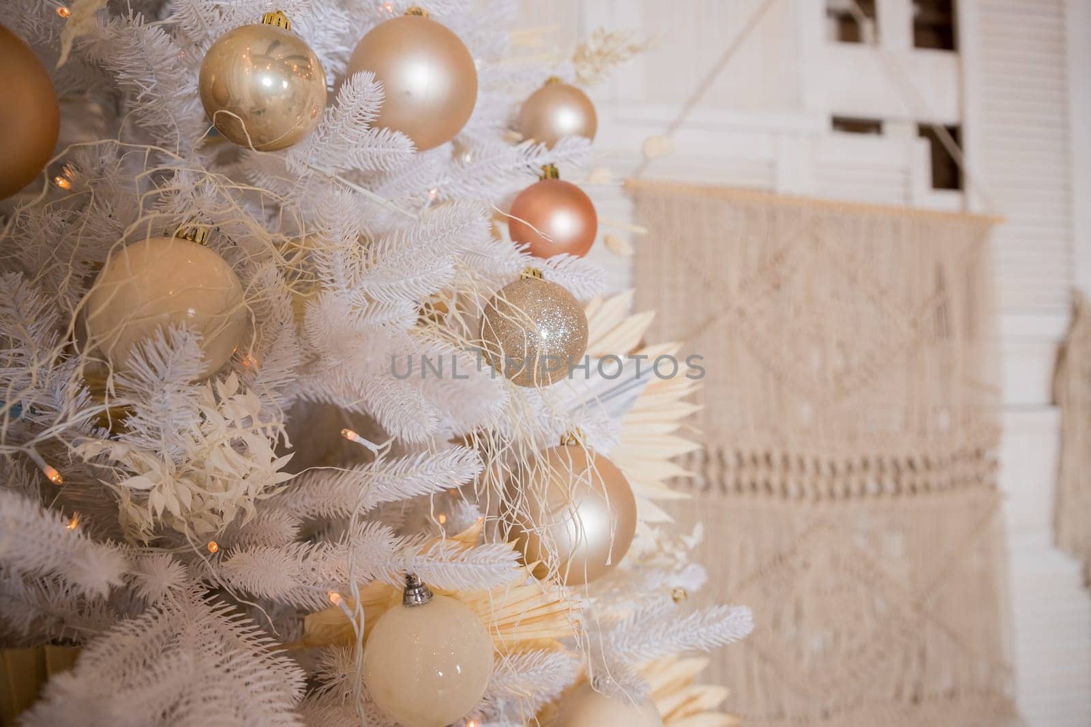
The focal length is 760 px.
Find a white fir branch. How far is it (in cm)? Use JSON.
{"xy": [380, 483], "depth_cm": 40.8}
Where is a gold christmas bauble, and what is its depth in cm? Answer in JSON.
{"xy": [166, 300], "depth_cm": 37.0}
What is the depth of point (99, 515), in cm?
42.3
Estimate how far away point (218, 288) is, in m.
0.380
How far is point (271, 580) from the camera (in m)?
0.389
